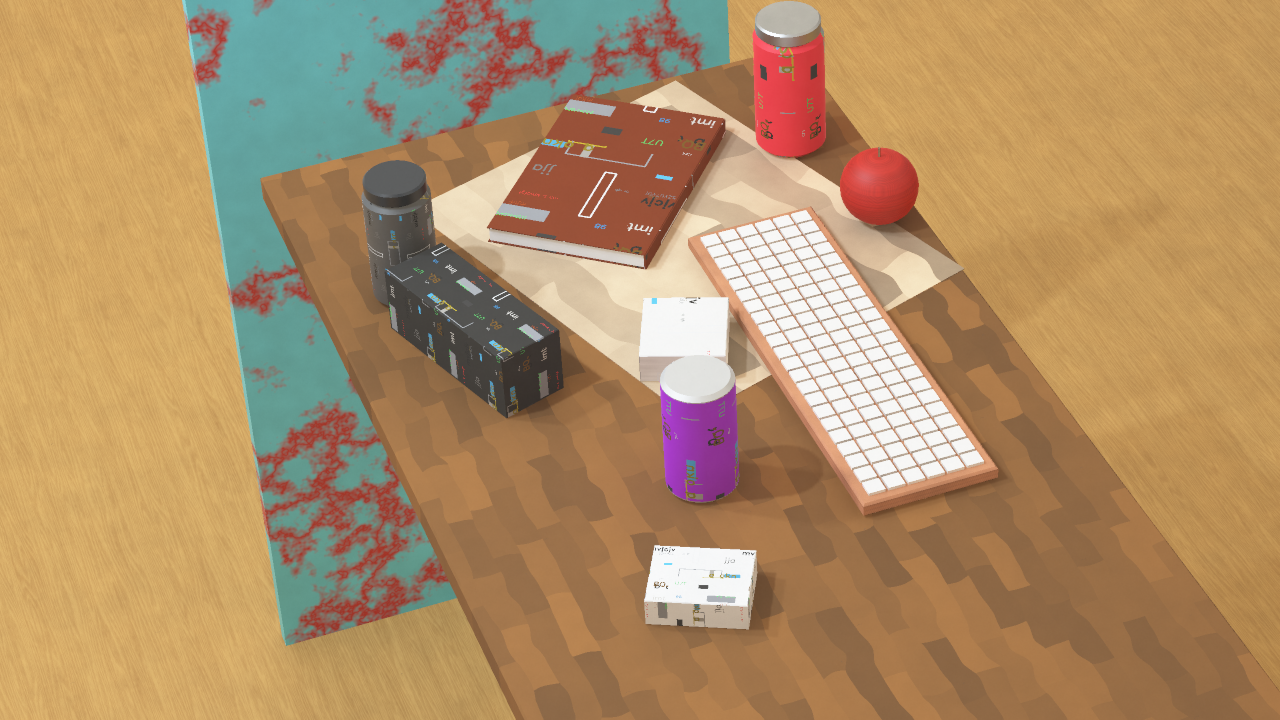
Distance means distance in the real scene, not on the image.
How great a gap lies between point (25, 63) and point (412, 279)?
2179 mm

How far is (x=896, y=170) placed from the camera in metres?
3.250

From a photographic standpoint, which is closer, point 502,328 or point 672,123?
point 502,328

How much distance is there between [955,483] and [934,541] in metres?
0.069

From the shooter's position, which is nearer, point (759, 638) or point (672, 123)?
point (759, 638)

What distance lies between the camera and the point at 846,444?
3006 mm

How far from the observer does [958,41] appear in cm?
508.2

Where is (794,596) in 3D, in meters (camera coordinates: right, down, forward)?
(0.133, 0.203, 2.878)

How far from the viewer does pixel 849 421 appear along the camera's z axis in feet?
9.944

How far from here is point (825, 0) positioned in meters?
5.191

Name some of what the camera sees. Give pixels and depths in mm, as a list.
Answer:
- keyboard (842, 361): 3099 mm
- box (682, 332): 3124 mm

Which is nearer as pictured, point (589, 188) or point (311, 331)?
point (589, 188)

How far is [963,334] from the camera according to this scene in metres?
3.151

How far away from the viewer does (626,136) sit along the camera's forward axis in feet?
11.160

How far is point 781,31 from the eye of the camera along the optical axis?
330.1 centimetres

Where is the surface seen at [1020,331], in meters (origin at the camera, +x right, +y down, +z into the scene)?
(0.513, -0.038, 4.520)

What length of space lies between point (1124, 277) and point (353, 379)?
1.715 meters

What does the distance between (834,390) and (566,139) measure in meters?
0.490
